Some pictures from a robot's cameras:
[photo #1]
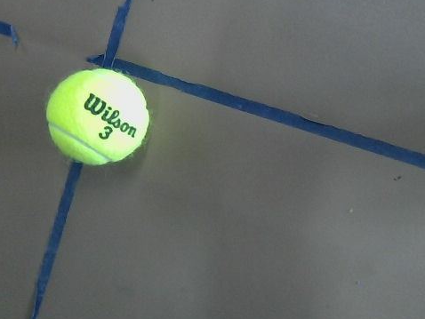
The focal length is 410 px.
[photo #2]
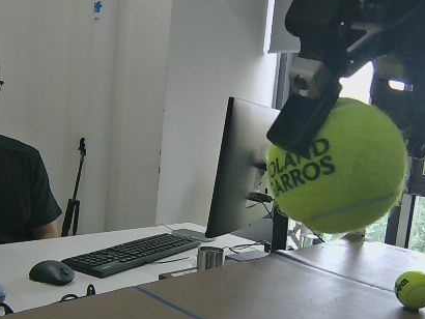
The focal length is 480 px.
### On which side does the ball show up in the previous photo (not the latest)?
Left.

